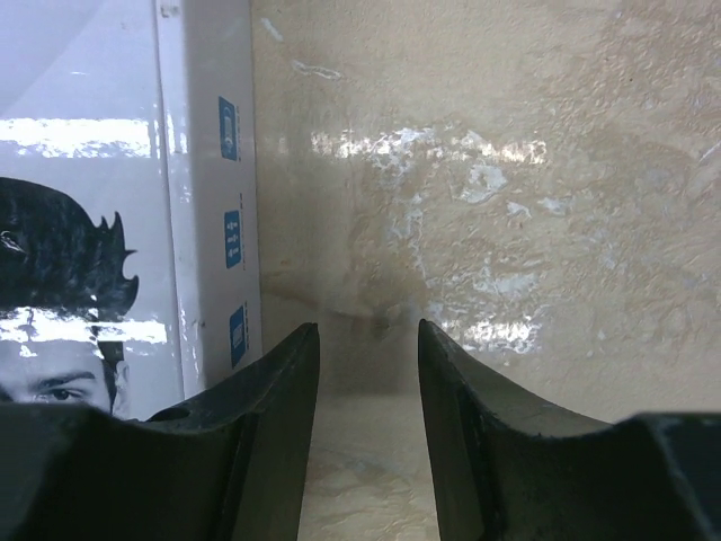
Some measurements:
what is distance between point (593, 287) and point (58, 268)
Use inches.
6.6

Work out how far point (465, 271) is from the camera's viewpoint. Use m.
0.163

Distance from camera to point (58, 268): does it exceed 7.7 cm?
yes

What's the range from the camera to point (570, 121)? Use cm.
15.3

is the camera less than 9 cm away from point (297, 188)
no

